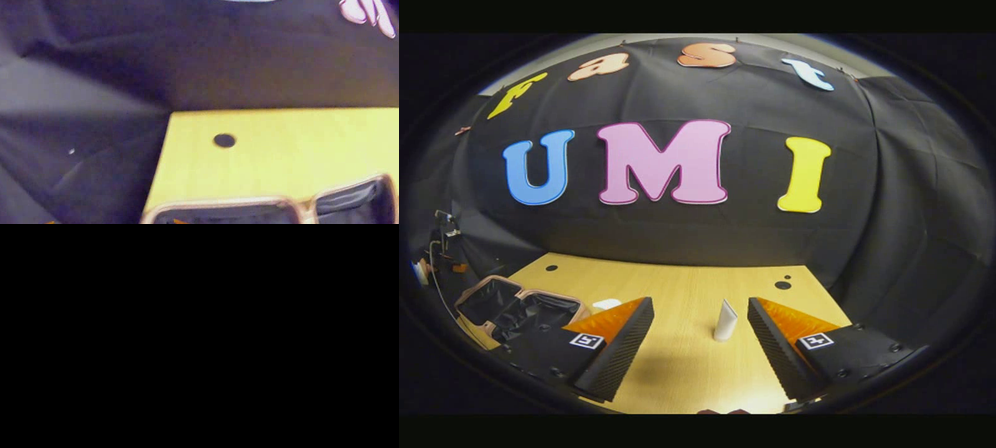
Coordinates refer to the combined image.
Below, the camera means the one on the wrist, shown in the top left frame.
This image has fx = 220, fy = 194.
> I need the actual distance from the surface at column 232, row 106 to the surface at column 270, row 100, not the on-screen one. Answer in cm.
approx. 10.0 cm
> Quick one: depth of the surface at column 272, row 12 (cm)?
approx. 36.0 cm
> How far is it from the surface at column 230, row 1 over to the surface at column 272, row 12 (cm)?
approx. 9.0 cm
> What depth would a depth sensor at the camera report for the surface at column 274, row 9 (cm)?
approx. 35.4 cm
